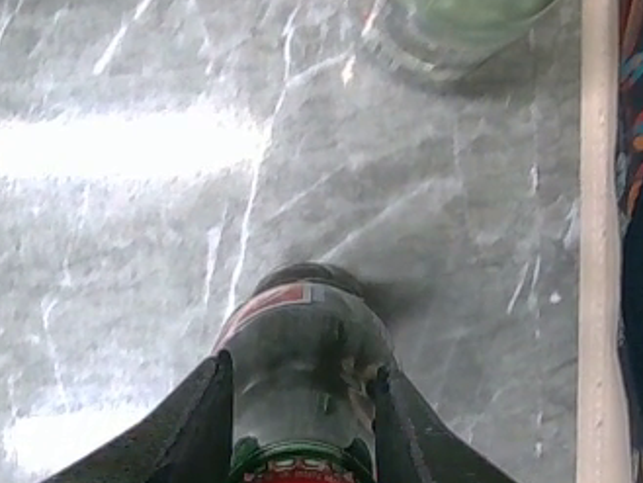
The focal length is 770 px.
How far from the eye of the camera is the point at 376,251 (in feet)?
1.15

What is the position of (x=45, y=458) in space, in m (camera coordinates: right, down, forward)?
(-0.127, 0.100, 0.350)

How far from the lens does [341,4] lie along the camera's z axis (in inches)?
13.59

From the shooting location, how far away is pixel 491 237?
35.2 cm

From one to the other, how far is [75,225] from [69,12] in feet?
0.30

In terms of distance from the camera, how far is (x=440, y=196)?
1.149 feet

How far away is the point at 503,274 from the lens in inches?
13.89

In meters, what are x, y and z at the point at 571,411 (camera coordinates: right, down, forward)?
(0.119, 0.081, 0.356)

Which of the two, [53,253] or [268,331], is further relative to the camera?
[53,253]

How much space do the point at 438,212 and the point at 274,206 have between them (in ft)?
0.24

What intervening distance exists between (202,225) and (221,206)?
0.01 m

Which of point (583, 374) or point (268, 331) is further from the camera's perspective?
point (583, 374)

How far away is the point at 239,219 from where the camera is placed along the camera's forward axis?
0.35 metres

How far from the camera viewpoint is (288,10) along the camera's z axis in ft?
1.13

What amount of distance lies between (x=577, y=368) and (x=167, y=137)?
0.712ft

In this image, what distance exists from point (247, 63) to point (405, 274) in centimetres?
11.8

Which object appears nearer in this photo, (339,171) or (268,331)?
(268,331)

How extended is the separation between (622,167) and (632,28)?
54mm

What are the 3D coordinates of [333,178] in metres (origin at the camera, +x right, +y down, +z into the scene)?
(0.005, -0.028, 0.348)

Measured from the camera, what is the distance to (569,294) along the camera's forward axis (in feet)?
1.16

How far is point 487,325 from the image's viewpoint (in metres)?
0.35
